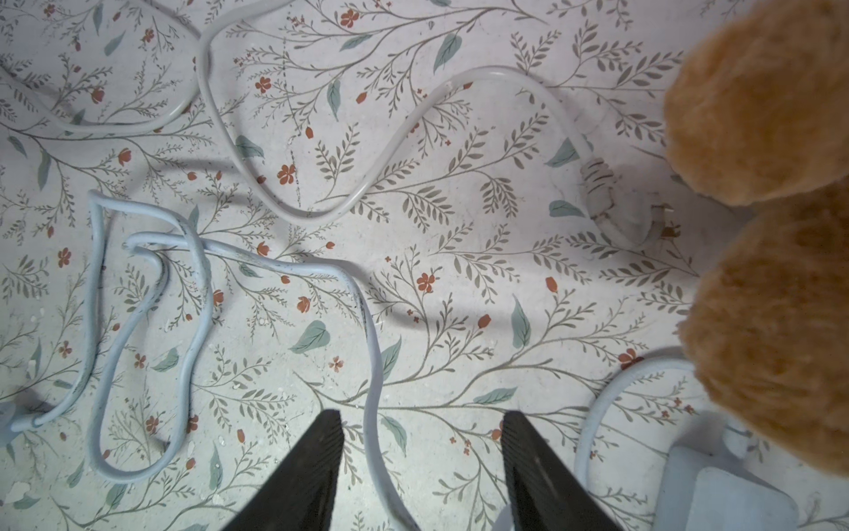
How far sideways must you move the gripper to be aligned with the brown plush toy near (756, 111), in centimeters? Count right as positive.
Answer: +9.9
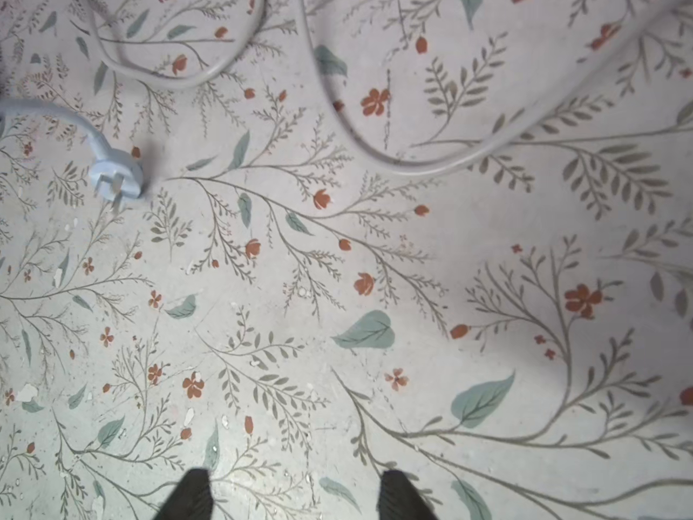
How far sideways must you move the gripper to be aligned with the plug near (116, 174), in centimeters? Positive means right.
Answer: -14.0
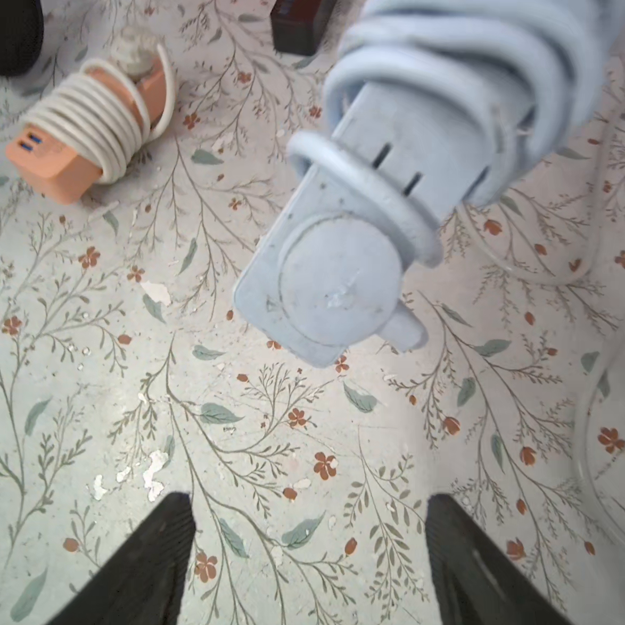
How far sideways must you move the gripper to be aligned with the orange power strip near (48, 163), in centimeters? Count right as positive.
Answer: -20.9
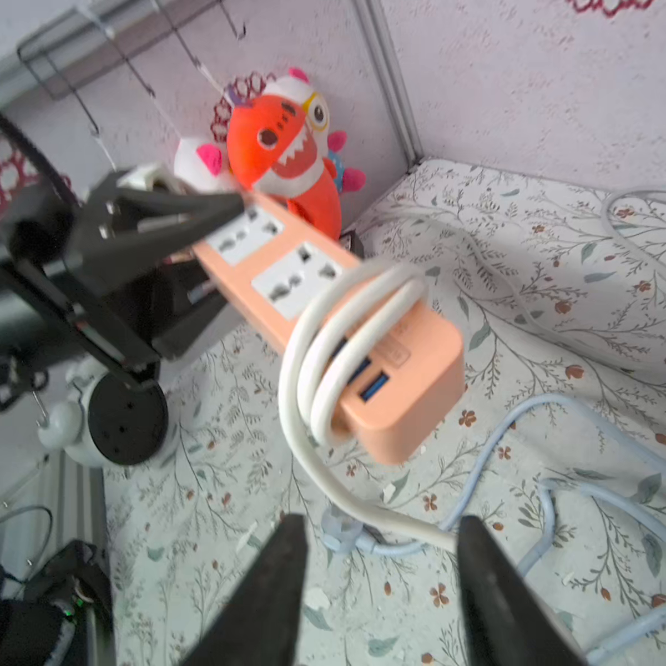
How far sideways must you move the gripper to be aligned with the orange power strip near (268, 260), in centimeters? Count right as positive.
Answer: -5.3
